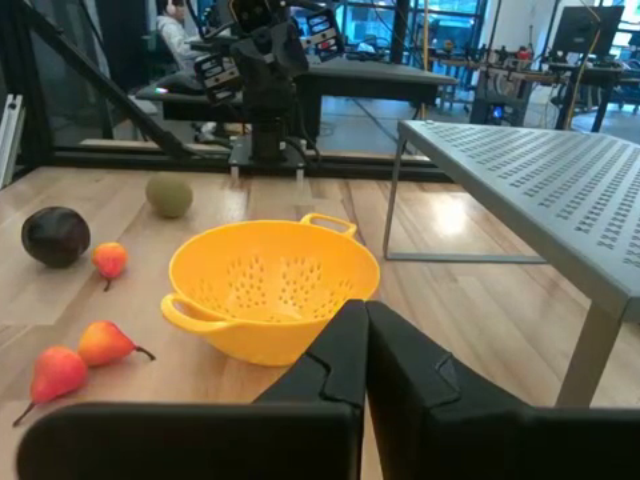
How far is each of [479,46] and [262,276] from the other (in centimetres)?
499.4

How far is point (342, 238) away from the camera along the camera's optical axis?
364mm

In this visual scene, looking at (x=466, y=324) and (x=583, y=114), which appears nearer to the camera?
(x=466, y=324)

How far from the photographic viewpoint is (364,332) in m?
0.085

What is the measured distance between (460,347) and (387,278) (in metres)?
0.119

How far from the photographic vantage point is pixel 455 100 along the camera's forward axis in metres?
5.118

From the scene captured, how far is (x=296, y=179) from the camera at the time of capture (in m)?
0.724

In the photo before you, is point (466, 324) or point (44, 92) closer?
point (466, 324)

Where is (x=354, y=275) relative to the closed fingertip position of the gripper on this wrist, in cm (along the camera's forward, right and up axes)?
(23.7, 1.4, -0.9)

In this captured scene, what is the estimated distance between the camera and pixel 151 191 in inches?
21.20

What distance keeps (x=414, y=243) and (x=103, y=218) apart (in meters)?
0.386

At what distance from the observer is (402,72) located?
114.4 centimetres

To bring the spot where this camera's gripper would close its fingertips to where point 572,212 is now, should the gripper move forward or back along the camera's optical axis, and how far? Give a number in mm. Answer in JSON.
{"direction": "forward", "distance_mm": 110}

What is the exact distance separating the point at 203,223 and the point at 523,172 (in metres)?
0.383

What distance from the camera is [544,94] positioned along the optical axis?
15.261 ft

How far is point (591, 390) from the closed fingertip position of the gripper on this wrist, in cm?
12.1

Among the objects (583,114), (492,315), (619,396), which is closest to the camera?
(619,396)

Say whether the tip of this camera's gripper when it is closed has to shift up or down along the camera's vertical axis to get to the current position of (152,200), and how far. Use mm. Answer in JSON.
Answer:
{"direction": "up", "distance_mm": 68}

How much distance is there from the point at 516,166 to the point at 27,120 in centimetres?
70.0

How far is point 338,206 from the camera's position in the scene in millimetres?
629

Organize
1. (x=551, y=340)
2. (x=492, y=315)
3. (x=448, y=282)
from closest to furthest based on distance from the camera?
(x=551, y=340), (x=492, y=315), (x=448, y=282)

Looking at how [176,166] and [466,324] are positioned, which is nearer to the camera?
[466,324]

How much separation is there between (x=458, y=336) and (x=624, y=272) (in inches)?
8.68

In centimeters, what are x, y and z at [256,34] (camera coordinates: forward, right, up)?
(52.4, -7.6, 24.9)

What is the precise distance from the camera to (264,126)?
70.6 centimetres

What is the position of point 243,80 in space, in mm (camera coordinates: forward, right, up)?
(529, -93, 194)

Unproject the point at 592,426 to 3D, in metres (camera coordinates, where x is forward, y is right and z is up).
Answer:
(0.035, 0.023, -0.016)
